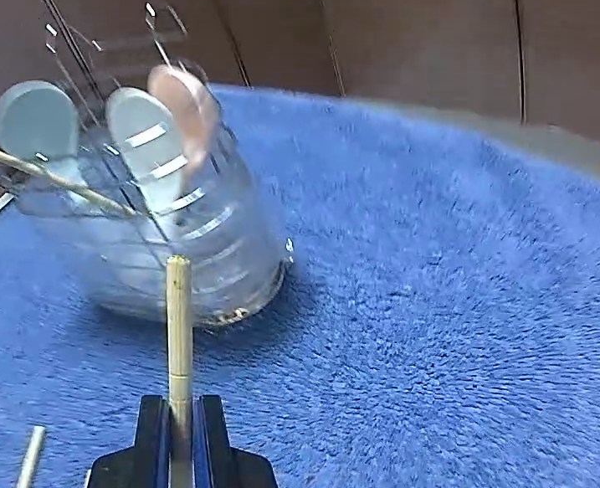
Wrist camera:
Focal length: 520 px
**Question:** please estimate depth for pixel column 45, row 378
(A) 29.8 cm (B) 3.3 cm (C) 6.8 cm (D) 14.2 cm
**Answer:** A

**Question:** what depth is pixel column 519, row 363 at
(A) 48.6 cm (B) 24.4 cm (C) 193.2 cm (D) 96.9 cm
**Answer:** B

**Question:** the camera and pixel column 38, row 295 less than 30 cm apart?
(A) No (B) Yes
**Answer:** A

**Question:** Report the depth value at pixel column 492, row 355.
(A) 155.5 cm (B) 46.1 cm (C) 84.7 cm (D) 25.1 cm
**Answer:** D

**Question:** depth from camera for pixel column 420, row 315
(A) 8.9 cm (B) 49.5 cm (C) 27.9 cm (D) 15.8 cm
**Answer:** C

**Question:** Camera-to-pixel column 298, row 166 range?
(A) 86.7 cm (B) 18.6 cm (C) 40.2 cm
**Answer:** C

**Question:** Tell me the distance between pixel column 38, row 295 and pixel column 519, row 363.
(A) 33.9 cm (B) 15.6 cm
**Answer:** A

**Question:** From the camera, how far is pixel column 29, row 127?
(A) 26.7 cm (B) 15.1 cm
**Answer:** A

